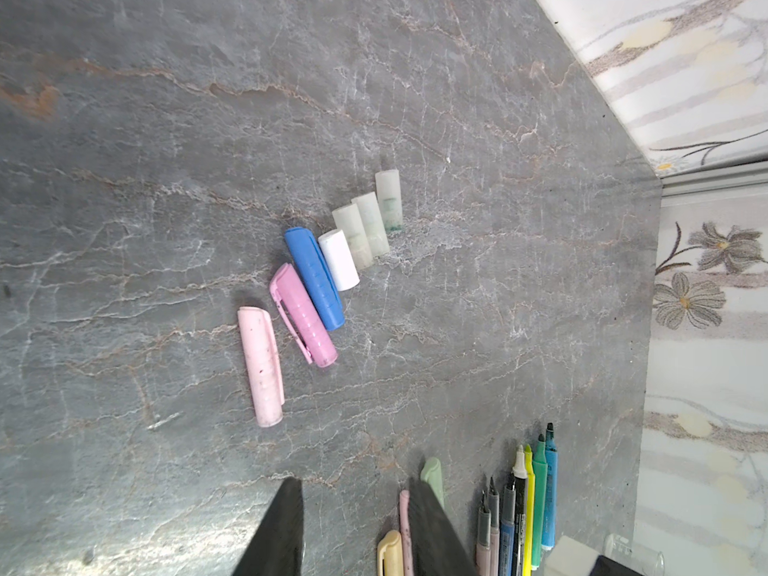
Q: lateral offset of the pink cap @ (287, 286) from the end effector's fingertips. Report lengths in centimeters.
3.5 left
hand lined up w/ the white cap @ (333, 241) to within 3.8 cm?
yes
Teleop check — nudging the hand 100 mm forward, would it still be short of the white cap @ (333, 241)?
yes
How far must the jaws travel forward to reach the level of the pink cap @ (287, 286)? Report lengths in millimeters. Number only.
109
